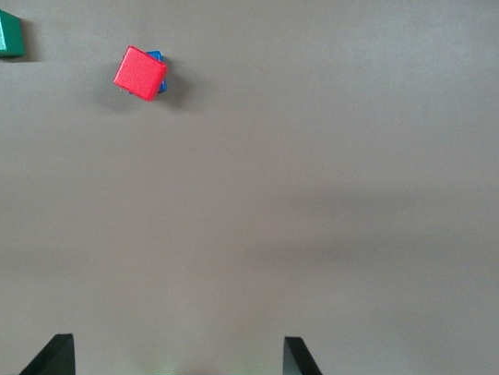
In order to be centred horizontally, the red block at (141, 73) would have to be shifted to the right.
For the blue block at (155, 54) to end up where the red block at (141, 73) is, the camera-frame move is 1 centimeter left, 4 centimeters down and 4 centimeters back.
